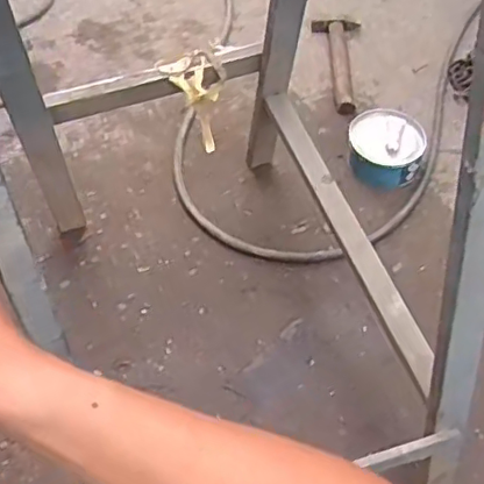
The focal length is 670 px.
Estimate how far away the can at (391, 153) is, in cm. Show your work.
Endpoints: (387, 108), (387, 189)
Actual span ≈ 16.3 cm
Span in the image = 189 - 108 = 81 px
Distance from the camera = focal length × actual span / span in the image = 670 × 16.3 / 81 = 134.8 cm
